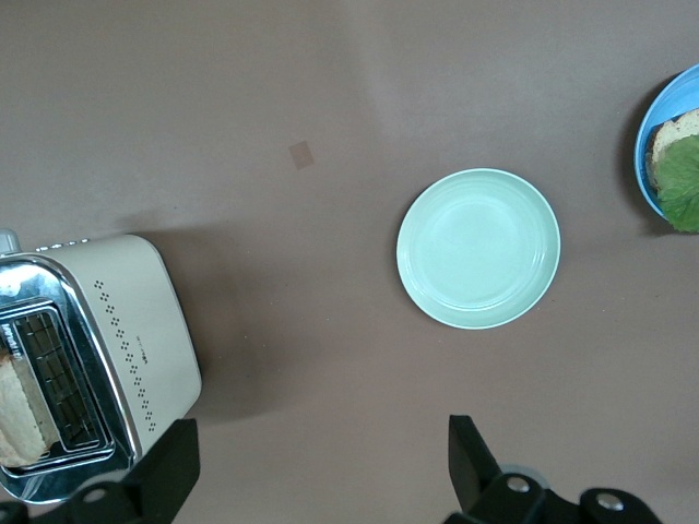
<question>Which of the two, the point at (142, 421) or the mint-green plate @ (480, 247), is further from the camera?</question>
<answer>As for the point at (142, 421) and the mint-green plate @ (480, 247), the farther away is the mint-green plate @ (480, 247).</answer>
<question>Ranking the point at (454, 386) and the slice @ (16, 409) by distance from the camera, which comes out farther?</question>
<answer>Measured from the camera, the farther of the point at (454, 386) and the slice @ (16, 409) is the point at (454, 386).</answer>
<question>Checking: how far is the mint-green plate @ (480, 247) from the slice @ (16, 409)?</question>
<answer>The real-world distance between the mint-green plate @ (480, 247) and the slice @ (16, 409) is approximately 20.3 inches.</answer>
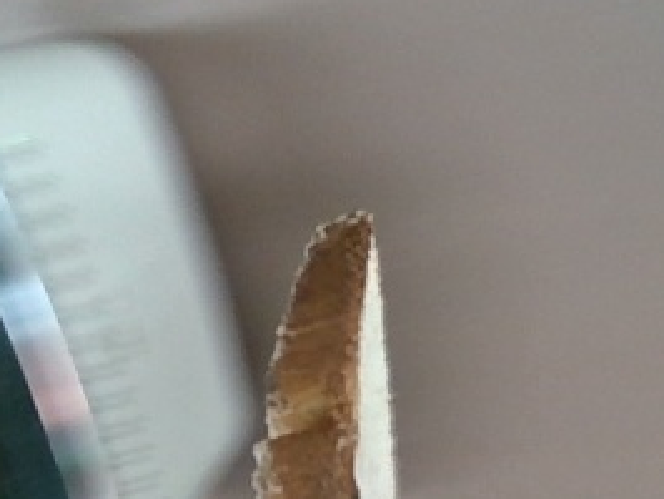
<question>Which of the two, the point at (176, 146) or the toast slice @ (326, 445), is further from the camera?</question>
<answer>As for the point at (176, 146) and the toast slice @ (326, 445), the farther away is the point at (176, 146).</answer>
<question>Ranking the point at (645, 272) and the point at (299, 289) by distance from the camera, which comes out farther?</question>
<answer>Measured from the camera, the farther of the point at (645, 272) and the point at (299, 289) is the point at (645, 272).</answer>
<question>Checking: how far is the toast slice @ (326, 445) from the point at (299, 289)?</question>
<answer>The real-world distance between the toast slice @ (326, 445) and the point at (299, 289) is approximately 1.5 inches.</answer>
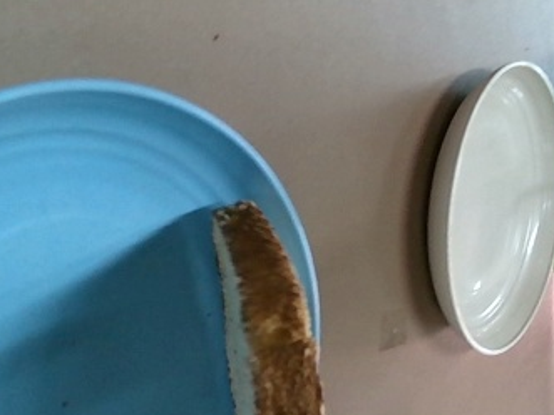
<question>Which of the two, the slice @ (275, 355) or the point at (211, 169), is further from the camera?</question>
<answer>As for the slice @ (275, 355) and the point at (211, 169), the farther away is the point at (211, 169).</answer>
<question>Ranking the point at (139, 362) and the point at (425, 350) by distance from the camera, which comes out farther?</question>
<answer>Measured from the camera, the farther of the point at (139, 362) and the point at (425, 350) is the point at (425, 350).</answer>
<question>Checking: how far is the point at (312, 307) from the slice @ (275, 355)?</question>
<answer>The real-world distance between the point at (312, 307) and the slice @ (275, 355) is approximately 6.2 inches.</answer>
